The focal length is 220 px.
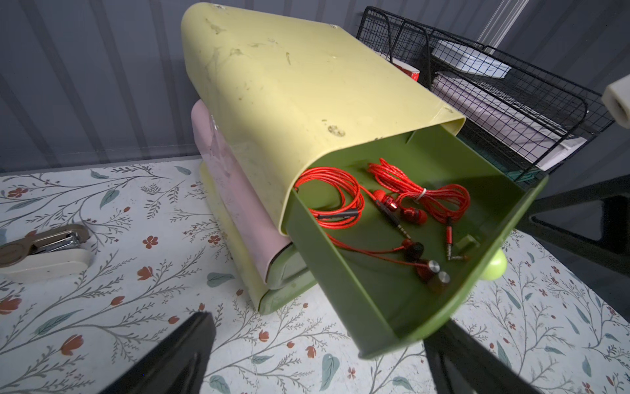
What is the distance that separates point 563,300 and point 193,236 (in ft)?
2.068

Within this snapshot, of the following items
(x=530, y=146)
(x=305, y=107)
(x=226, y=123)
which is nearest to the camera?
(x=305, y=107)

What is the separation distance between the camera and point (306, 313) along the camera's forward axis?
0.895 ft

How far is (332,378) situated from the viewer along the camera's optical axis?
0.777 ft

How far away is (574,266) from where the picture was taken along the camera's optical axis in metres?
0.499

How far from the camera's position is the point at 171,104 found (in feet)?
1.147

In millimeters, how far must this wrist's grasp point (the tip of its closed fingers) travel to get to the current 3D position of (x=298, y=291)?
170

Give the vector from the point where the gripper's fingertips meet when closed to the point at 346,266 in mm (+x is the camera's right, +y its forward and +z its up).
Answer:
(13, 1, 22)

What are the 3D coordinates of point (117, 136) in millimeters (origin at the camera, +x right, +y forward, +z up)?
(-311, 346, 88)

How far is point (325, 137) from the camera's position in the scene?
113 mm

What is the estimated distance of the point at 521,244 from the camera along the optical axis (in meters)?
0.471

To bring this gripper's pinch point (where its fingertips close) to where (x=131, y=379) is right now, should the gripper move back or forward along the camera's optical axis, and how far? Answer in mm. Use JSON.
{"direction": "back", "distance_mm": 35}

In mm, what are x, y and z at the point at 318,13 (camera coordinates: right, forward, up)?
(5, 355, 275)

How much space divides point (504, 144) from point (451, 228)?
336mm

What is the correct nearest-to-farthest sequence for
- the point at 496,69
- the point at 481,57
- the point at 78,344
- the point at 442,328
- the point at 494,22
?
the point at 442,328 → the point at 78,344 → the point at 481,57 → the point at 496,69 → the point at 494,22

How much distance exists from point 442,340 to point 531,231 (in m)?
0.151

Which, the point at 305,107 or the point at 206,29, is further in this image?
the point at 206,29

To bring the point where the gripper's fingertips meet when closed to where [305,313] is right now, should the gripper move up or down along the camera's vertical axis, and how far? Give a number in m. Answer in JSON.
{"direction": "down", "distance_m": 0.085}

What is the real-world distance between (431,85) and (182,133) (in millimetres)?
518

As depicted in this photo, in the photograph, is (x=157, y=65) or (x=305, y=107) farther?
(x=157, y=65)

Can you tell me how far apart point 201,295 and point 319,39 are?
28.7 centimetres

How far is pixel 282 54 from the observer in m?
0.163

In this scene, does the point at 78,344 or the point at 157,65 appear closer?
the point at 78,344

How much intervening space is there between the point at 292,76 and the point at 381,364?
29.6 cm

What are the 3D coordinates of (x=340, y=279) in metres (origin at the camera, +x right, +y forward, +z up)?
(0.012, 0.101, -0.035)

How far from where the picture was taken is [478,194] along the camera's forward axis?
0.207m

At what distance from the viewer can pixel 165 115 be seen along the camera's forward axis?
35.6 cm
